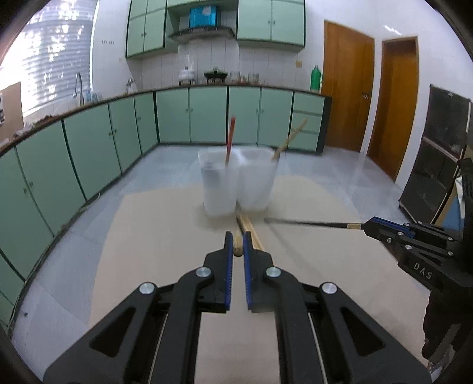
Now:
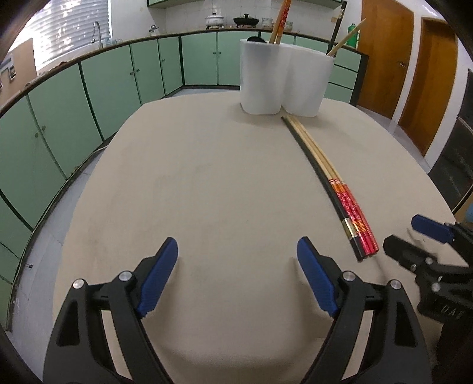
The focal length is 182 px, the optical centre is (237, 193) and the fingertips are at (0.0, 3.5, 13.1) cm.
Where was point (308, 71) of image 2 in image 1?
[255, 178]
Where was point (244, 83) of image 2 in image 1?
[204, 194]
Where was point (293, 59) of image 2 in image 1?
[242, 172]
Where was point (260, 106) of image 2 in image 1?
[218, 210]
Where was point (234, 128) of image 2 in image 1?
[196, 235]
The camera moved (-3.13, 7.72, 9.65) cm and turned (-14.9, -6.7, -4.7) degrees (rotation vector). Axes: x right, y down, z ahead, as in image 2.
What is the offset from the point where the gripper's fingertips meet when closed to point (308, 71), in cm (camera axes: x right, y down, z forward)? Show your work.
Same point in image 1: (255, 178)
Lens distortion: too large to triangulate
Depth ≈ 21.6 cm
Right of the camera ≈ 10.8 cm
Down from the camera ≈ -18.8 cm
Offset = (right, down, depth) − fingertips = (10.8, -18.8, 21.6) − (0.0, 3.5, 13.1) = (10.8, -22.3, 8.5) cm
Between the fingers? no
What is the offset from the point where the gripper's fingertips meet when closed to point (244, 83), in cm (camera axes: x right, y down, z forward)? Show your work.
Same point in image 1: (204, 194)
Lens distortion: too large to triangulate
Depth ≈ 24.1 cm
Right of the camera ≈ 1.0 cm
Down from the camera ≈ -16.8 cm
Offset = (right, down, depth) − fingertips = (1.0, -16.8, 24.1) − (0.0, 3.5, 13.1) = (1.0, -20.3, 11.0) cm
Between the fingers? no
